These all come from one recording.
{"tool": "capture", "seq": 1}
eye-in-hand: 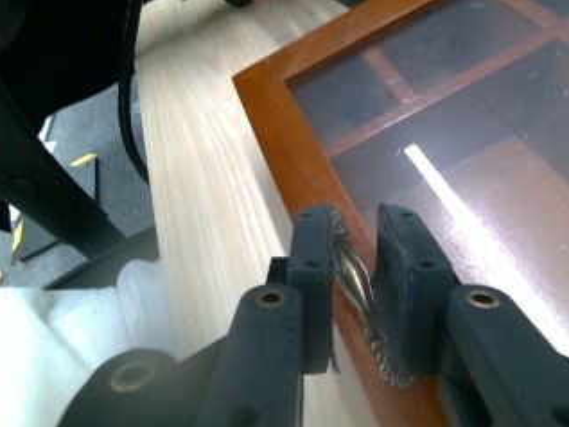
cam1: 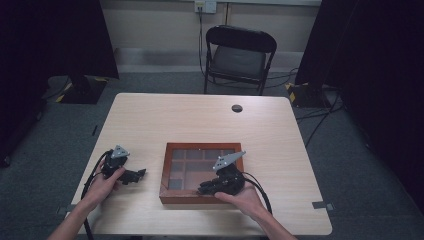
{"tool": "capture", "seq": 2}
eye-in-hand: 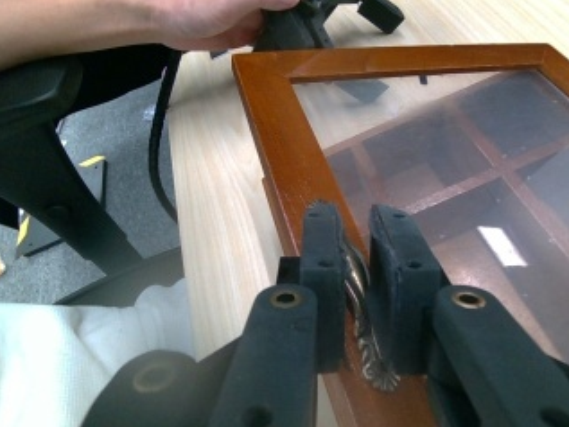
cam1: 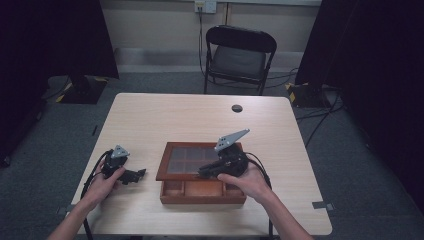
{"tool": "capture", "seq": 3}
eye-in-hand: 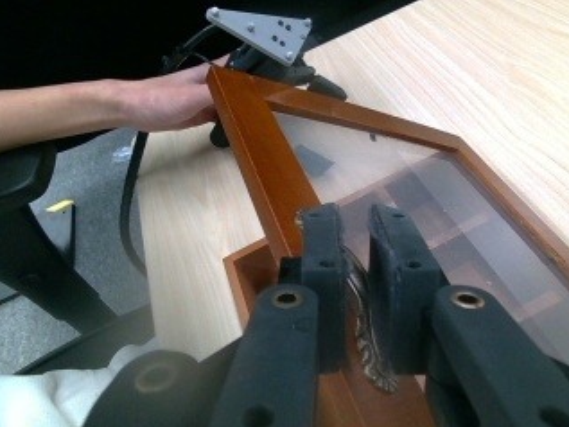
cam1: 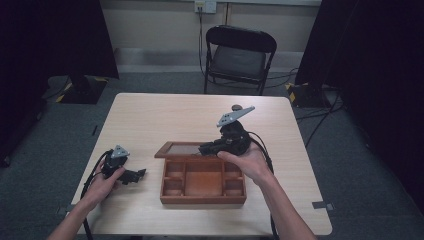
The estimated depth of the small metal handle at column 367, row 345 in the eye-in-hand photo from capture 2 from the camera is 9.5 cm.
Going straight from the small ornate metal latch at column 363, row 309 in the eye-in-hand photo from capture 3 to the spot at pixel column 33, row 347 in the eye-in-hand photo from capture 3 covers 139.8 cm.
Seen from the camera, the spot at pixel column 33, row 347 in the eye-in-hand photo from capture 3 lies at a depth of 121.5 cm.
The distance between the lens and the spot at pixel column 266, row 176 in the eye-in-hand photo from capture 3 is 17.3 cm.
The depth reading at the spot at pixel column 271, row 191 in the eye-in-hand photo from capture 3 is 16.7 cm.
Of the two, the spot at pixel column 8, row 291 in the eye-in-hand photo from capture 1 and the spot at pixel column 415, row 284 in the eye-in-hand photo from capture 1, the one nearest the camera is the spot at pixel column 415, row 284 in the eye-in-hand photo from capture 1.
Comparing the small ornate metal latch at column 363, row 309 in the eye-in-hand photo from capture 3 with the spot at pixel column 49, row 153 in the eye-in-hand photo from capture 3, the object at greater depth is the spot at pixel column 49, row 153 in the eye-in-hand photo from capture 3.
